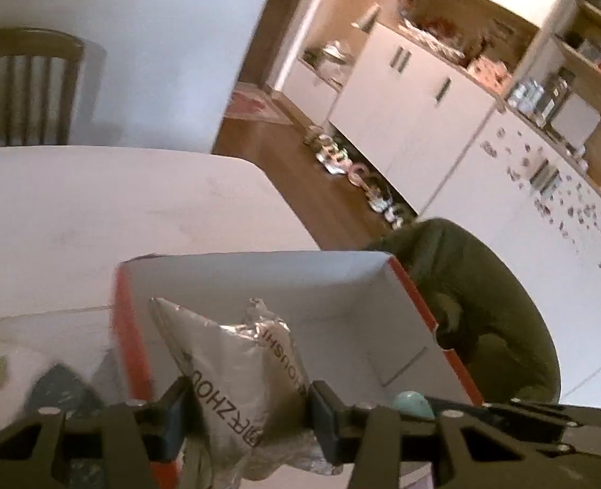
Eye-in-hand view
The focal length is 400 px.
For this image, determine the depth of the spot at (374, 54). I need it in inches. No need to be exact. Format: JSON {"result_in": 86}
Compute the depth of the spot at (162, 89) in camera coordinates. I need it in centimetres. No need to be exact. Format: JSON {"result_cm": 112}
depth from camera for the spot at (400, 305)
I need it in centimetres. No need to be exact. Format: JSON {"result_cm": 39}
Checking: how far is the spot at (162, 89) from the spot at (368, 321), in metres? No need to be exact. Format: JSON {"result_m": 1.03}
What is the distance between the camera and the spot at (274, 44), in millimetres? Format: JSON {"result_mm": 2748}
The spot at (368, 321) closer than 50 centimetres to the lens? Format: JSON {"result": true}
